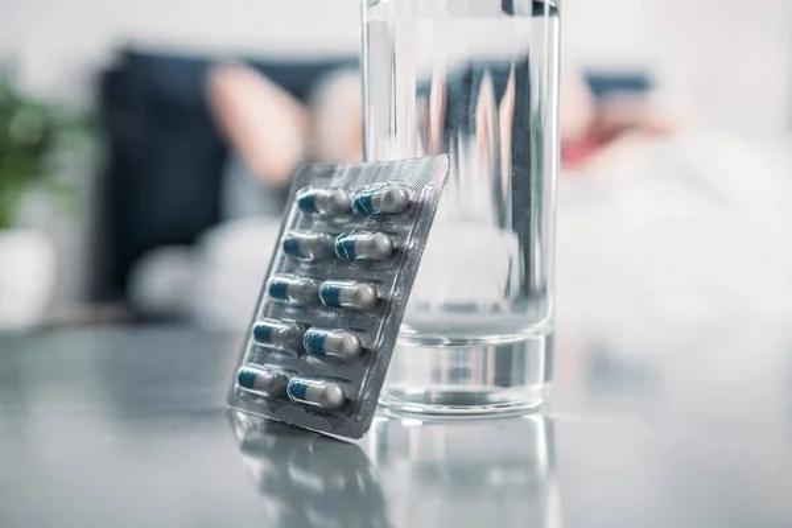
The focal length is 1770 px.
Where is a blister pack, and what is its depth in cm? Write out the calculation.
Pixel: (337, 293)
Edge pixels: (287, 420), (390, 161)
Size in pixels = √((390 - 287)² + (420 - 161)²) = 279 px
Real size ≈ 9.0 cm
Distance from the camera = focal length × real size / size in pixels = 1770 × 9.0 / 279 = 57.1 cm
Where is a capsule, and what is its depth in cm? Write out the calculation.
Pixel: (349, 295)
Edge pixels: (320, 292), (376, 297)
Size in pixels = √((376 - 320)² + (297 - 292)²) = 56 px
Real size ≈ 1.8 cm
Distance from the camera = focal length × real size / size in pixels = 1770 × 1.8 / 56 = 56.9 cm
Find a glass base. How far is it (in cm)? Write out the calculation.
Pixel: (470, 376)
Edge pixels: (384, 386), (551, 370)
Size in pixels = √((551 - 384)² + (386 - 370)²) = 168 px
Real size ≈ 5.6 cm
Distance from the camera = focal length × real size / size in pixels = 1770 × 5.6 / 168 = 59.0 cm
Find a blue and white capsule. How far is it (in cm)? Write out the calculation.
Pixel: (363, 246)
Edge pixels: (335, 246), (392, 246)
Size in pixels = 392 - 335 = 57 px
Real size ≈ 1.8 cm
Distance from the camera = focal length × real size / size in pixels = 1770 × 1.8 / 57 = 55.9 cm
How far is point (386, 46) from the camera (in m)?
0.617
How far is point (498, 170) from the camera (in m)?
0.600
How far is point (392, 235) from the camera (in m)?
0.570
